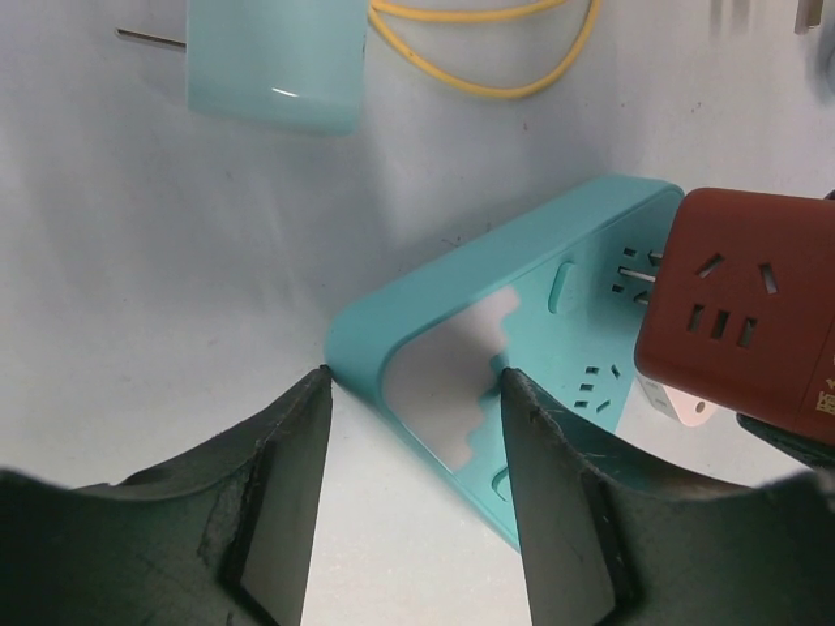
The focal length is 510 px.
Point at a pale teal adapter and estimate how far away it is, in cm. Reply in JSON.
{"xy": [275, 59], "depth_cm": 12.2}
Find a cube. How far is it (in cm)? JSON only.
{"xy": [744, 327], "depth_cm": 13.0}
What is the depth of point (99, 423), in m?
0.15
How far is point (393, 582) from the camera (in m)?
0.21
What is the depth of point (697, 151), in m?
0.22
